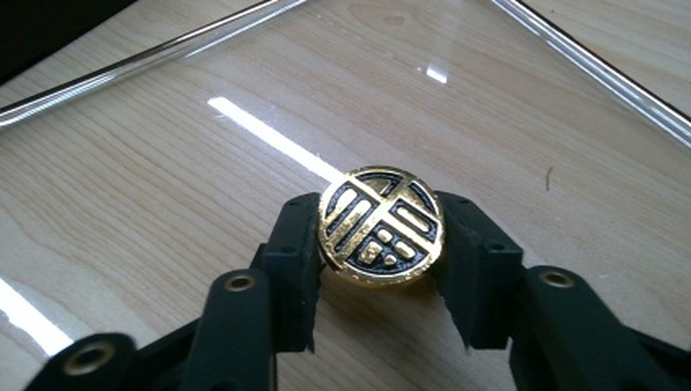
depth of the round gold-and-black coin-shaped token at (x=380, y=230) (millimetres): 79
the round gold-and-black coin-shaped token at (x=380, y=230) physical width (millimetres): 28
